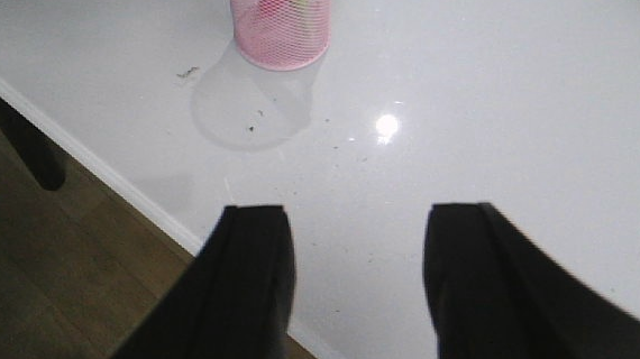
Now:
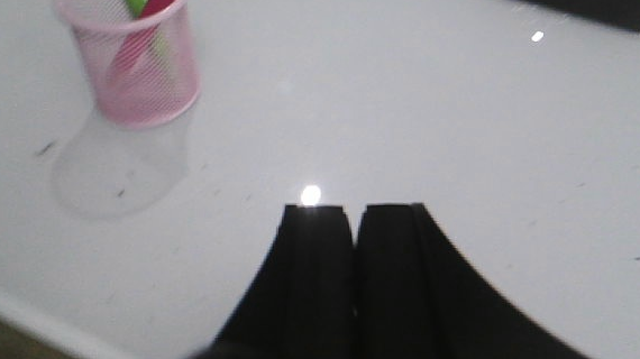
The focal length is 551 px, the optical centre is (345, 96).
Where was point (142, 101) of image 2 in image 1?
[279, 47]
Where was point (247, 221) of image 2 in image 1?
[359, 181]
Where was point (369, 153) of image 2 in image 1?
[484, 139]
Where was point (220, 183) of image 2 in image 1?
[338, 139]
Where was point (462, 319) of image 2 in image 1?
on the gripper
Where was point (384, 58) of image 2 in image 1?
[513, 44]
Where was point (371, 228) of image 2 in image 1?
on the gripper
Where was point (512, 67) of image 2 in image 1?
out of view
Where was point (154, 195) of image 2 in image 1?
[278, 137]
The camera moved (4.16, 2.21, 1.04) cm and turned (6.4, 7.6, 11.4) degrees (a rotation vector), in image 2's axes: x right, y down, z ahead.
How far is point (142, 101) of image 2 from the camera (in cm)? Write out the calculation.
In image 1: (279, 47)
Lens distortion: small
With the camera's turn undone = (279, 47) rotated by (-6.4, -7.6, -11.4) degrees = (201, 130)
Disparity in x = 201 - 142 = 59 px
Pixels from centre = 201 - 345 = -144 px
Depth = (focal length * move right - pixels from centre * move ahead) / disparity = (551 * 4.16 - (-144) * 1.04) / 59 = (2292.16 - (-149.76)) / 59 = 2441.92 / 59 = 41.4 cm
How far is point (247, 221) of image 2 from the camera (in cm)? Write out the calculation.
In image 1: (359, 181)
Lens distortion: small
With the camera's turn undone = (359, 181) rotated by (-6.4, -7.6, -11.4) degrees = (309, 248)
Disparity in x = 309 - 247 = 62 px
Pixels from centre = 309 - 345 = -36 px
Depth = (focal length * move right - pixels from centre * move ahead) / disparity = (551 * 4.16 - (-36) * 1.04) / 62 = (2292.16 - (-37.44)) / 62 = 2329.6 / 62 = 37.6 cm
